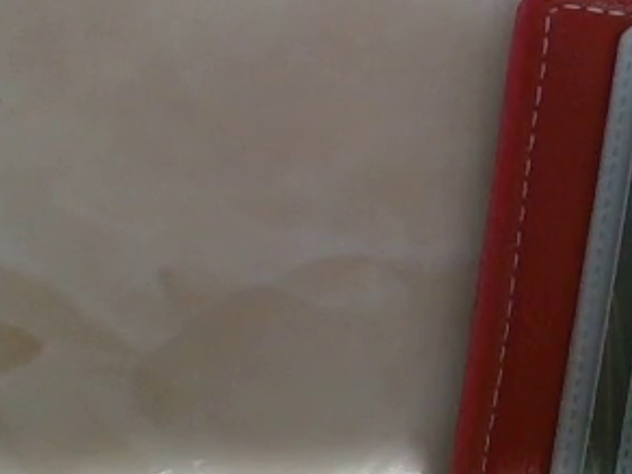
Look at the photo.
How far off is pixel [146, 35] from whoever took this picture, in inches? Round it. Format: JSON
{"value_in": 4}
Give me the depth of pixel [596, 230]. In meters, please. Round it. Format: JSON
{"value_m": 0.11}
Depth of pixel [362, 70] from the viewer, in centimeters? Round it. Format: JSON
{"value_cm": 11}
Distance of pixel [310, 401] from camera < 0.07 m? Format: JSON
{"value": false}
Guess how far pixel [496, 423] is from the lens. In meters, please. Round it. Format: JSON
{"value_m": 0.11}
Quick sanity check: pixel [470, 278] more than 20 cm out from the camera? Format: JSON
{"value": false}
